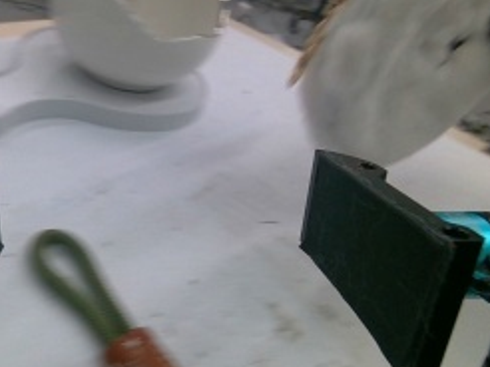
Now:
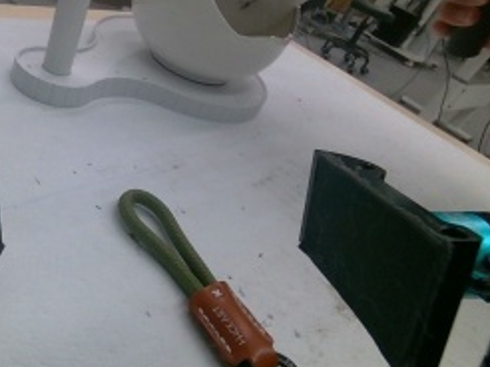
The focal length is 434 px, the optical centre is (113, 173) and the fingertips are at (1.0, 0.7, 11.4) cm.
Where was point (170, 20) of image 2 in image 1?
[87, 32]
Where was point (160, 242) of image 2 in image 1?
[77, 289]
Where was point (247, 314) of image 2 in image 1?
[165, 363]
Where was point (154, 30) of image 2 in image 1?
[75, 43]
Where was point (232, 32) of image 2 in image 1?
[152, 38]
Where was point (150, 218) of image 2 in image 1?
[68, 260]
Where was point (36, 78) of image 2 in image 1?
out of view
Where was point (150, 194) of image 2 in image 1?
[67, 232]
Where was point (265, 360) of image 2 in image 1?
out of view
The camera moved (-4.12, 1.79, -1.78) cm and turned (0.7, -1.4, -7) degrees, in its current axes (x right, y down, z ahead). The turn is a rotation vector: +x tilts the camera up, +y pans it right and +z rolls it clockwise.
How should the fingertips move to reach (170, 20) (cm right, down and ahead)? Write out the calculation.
Match in image 1: (87, 32)
Lens distortion: small
With the camera's turn undone = (87, 32) rotated by (-0.7, 1.4, 7) degrees = (115, 36)
Shift in x = 115 - 170 = -55 px
Pixels from centre = 115 - 113 = 2 px
Depth = (focal length · move right - pixels from centre · move ahead) / shift = (434 · (-4.12) - 2 · (-1.78)) / (-55) = (-1788.08 - (-3.56)) / (-55) = -1784.52 / (-55) = 32.4 cm
Right of the camera = (x - centre x) · depth / focal length = (170 - 113) · 32.4 / 434 = 4.3 cm
Down from the camera = (y - centre y) · depth / focal length = (20 - 173) · 32.4 / 434 = -11.4 cm
From the fingertips = (right, down, depth) - fingertips = (4.3, -11.4, 32.4) - (1.0, 0.7, 11.4) = (3.3, -12.1, 21.0) cm
Between the fingers? no
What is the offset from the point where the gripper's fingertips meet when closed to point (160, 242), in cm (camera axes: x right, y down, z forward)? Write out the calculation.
Match in image 1: (77, 289)
Lens distortion: small
With the camera's turn undone = (77, 289) rotated by (-0.7, 1.4, 7) degrees = (73, 290)
Shift in x = 73 - 160 = -87 px
Pixels from centre = 73 - 113 = -40 px
Depth = (focal length · move right - pixels from centre · move ahead) / shift = (434 · (-4.12) - (-40) · (-1.78)) / (-87) = (-1788.08 - 71.2) / (-87) = -1859.28 / (-87) = 21.4 cm
Right of the camera = (x - centre x) · depth / focal length = (160 - 113) · 21.4 / 434 = 2.3 cm
Down from the camera = (y - centre y) · depth / focal length = (242 - 173) · 21.4 / 434 = 3.4 cm
From the fingertips = (right, down, depth) - fingertips = (2.3, 3.4, 21.4) - (1.0, 0.7, 11.4) = (1.3, 2.7, 10.0) cm
Between the fingers? no
